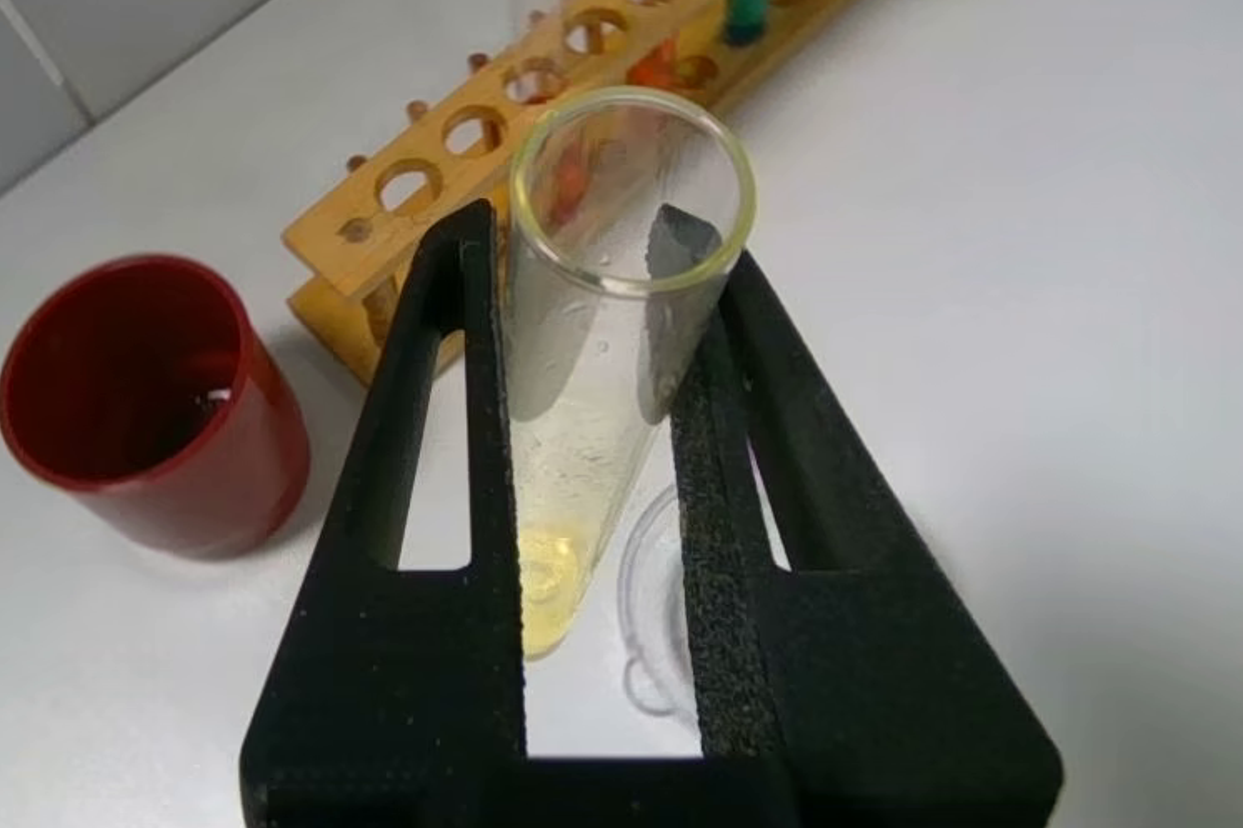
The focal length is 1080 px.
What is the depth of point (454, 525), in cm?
36.4
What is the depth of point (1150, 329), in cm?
37.5
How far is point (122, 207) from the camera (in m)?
0.486
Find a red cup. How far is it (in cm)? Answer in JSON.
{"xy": [149, 412], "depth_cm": 39.9}
